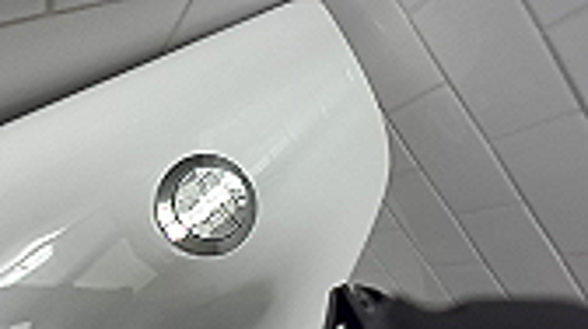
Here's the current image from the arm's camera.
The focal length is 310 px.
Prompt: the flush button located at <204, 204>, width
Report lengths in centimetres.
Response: roughly 6 cm

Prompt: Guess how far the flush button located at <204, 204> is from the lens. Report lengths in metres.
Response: Roughly 0.18 m from the viewpoint.

